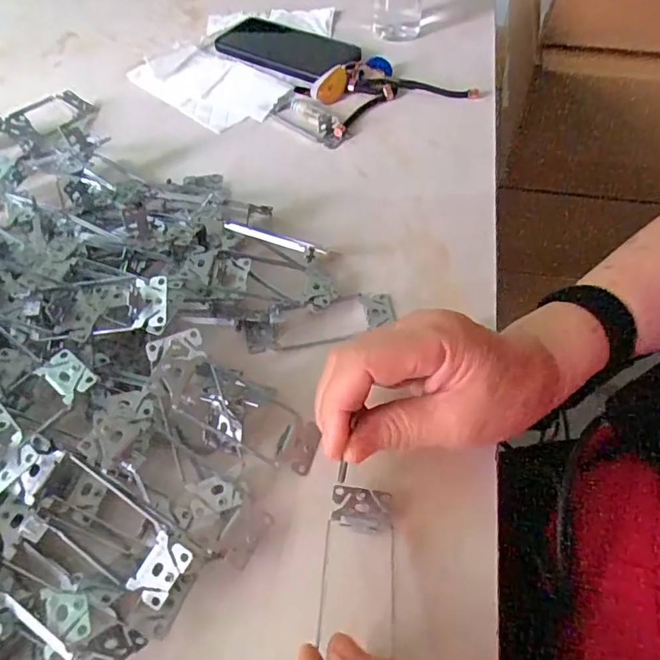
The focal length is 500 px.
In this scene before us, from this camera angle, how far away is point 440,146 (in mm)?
476

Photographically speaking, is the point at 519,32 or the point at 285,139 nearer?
the point at 285,139

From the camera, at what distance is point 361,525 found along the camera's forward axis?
0.910ft

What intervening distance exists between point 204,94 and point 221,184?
14.9 centimetres

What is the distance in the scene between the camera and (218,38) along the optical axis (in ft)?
1.916

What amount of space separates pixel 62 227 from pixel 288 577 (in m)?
0.293

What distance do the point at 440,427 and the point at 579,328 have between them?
105 mm

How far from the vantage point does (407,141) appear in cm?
47.5

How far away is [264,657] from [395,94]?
0.496 m

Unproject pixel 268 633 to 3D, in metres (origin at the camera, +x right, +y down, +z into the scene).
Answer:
(-0.032, 0.156, 0.261)

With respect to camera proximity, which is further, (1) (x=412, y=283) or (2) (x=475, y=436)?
(1) (x=412, y=283)

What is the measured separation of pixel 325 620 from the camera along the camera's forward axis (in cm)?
26.1

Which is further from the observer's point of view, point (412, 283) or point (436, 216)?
point (436, 216)

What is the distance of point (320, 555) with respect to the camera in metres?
0.278

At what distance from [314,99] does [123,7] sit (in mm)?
345

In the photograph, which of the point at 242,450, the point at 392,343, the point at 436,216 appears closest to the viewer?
the point at 392,343

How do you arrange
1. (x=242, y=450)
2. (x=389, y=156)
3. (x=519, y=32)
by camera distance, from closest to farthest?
(x=242, y=450)
(x=389, y=156)
(x=519, y=32)

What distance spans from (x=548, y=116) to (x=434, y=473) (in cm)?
65.7

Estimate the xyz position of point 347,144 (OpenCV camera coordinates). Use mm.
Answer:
(16, -175, 473)

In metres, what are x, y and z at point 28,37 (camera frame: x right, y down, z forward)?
(-0.383, -0.372, 0.631)

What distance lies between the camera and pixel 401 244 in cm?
40.6

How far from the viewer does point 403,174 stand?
447 millimetres

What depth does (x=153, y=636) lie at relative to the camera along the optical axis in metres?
0.255
